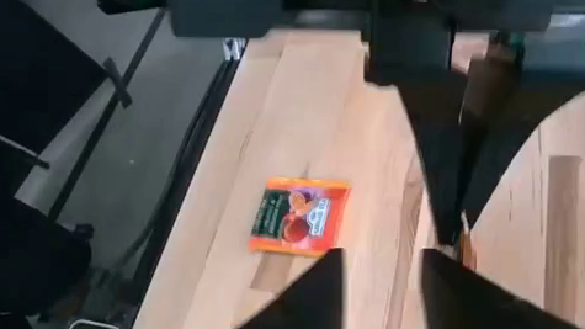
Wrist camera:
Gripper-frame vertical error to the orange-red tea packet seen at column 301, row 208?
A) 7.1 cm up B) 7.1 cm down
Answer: B)
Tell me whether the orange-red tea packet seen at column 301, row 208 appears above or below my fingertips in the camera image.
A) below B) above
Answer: B)
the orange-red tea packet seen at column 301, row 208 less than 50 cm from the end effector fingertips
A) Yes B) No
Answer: A)
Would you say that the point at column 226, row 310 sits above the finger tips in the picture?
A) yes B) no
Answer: B)
